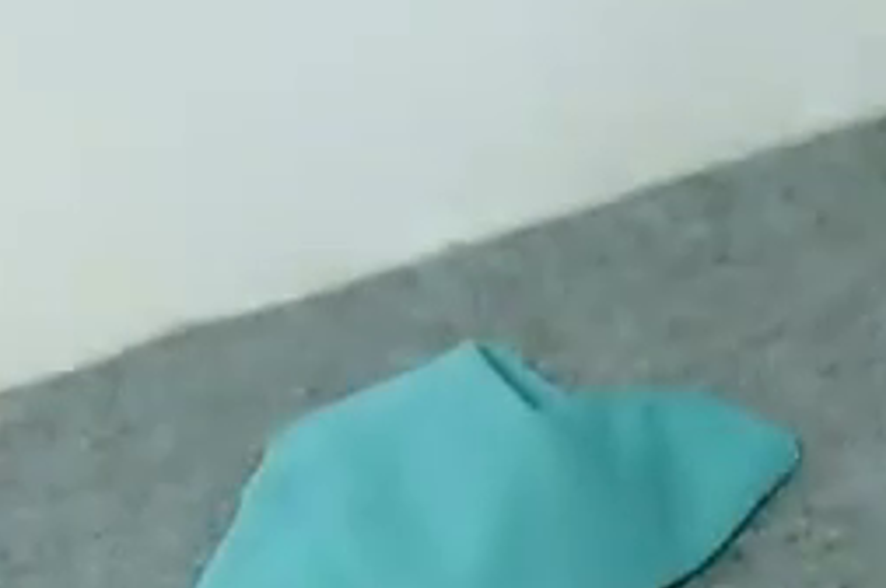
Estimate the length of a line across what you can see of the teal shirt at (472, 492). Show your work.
True size ≈ 15.2 cm
Edge pixels: (245, 483), (763, 504)
Size in pixels = sqrt((763 - 245)^2 + (504 - 483)^2) = 518 px
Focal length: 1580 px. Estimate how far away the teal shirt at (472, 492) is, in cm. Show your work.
Distance = focal length * true size / size in pixels = 1580 * 15.2 / 518 = 46.4 cm
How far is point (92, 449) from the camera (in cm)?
57.3
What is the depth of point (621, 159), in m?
0.570
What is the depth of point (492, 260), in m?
0.578
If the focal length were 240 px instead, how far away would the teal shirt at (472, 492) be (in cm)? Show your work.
Distance = focal length * true size / size in pixels = 240 * 15.2 / 518 = 7.0 cm
